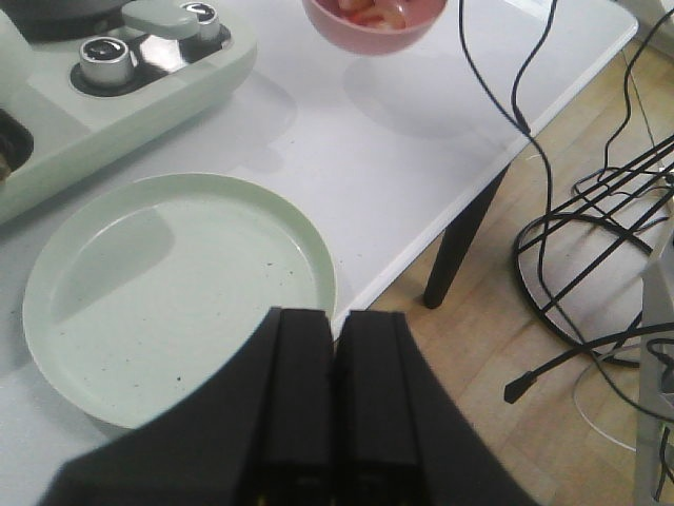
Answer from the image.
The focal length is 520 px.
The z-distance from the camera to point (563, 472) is 1119 millimetres.
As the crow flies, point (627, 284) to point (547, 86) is 1130 millimetres.
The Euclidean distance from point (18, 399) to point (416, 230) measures 283 millimetres.
